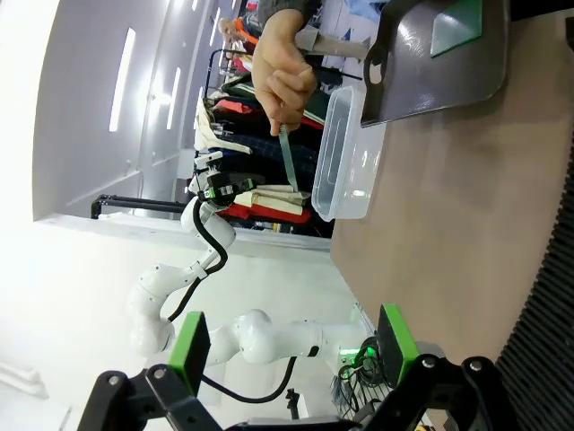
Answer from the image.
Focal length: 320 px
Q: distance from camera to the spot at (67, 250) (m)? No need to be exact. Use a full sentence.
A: From the viewpoint of this photo, the spot at (67, 250) is 1.9 m away.
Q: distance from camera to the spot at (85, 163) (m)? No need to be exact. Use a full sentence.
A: From the viewpoint of this photo, the spot at (85, 163) is 2.5 m away.
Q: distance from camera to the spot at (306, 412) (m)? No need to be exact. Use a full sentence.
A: From the viewpoint of this photo, the spot at (306, 412) is 1.1 m away.
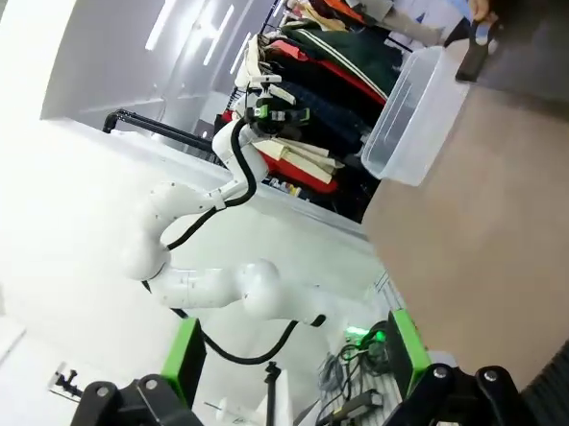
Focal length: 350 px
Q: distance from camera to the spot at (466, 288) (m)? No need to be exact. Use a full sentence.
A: From the viewpoint of this photo, the spot at (466, 288) is 0.5 m away.
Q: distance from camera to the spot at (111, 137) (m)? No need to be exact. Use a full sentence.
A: From the viewpoint of this photo, the spot at (111, 137) is 2.0 m away.
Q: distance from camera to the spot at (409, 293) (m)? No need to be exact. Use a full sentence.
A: From the viewpoint of this photo, the spot at (409, 293) is 0.6 m away.
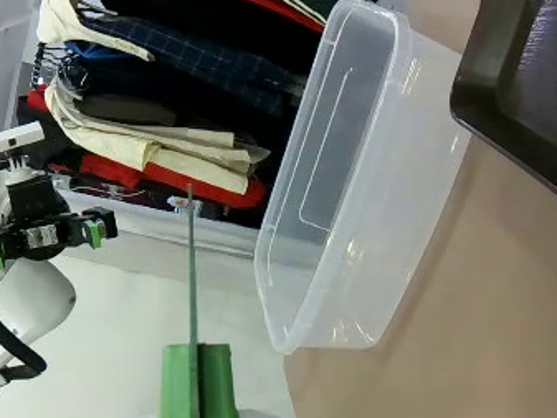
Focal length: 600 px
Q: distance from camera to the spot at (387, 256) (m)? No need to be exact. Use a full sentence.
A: From the viewpoint of this photo, the spot at (387, 256) is 0.5 m away.
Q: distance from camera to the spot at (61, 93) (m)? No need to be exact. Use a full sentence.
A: From the viewpoint of this photo, the spot at (61, 93) is 1.7 m away.
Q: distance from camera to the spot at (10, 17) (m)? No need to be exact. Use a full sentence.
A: From the viewpoint of this photo, the spot at (10, 17) is 5.1 m away.
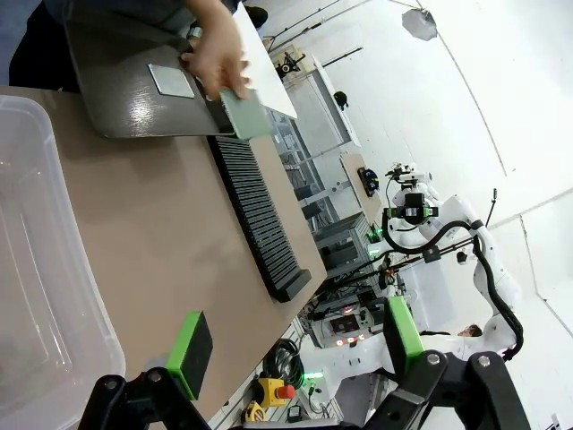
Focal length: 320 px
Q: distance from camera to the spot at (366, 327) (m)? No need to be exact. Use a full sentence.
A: From the viewpoint of this photo, the spot at (366, 327) is 2.9 m away.
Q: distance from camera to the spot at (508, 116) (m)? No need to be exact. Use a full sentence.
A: From the viewpoint of this photo, the spot at (508, 116) is 3.1 m away.
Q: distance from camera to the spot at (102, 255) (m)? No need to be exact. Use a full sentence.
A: From the viewpoint of this photo, the spot at (102, 255) is 0.4 m away.
